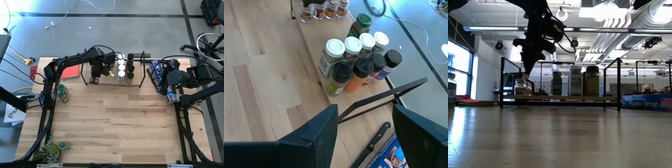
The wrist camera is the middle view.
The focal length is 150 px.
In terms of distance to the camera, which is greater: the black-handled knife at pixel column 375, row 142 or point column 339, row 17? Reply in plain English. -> Out of the black-handled knife at pixel column 375, row 142 and point column 339, row 17, the one further from the camera is point column 339, row 17.
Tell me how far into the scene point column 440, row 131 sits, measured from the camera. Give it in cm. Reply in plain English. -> The camera is separated from point column 440, row 131 by 6.1cm.
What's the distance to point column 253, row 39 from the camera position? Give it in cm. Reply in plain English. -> Point column 253, row 39 lies at roughly 47.8cm from the camera.
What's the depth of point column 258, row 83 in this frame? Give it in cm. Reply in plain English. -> Point column 258, row 83 is at a depth of 42.5cm.
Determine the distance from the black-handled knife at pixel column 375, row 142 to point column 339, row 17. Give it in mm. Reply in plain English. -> The real-world distance between the black-handled knife at pixel column 375, row 142 and point column 339, row 17 is approximately 430mm.
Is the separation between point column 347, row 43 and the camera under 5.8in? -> nope
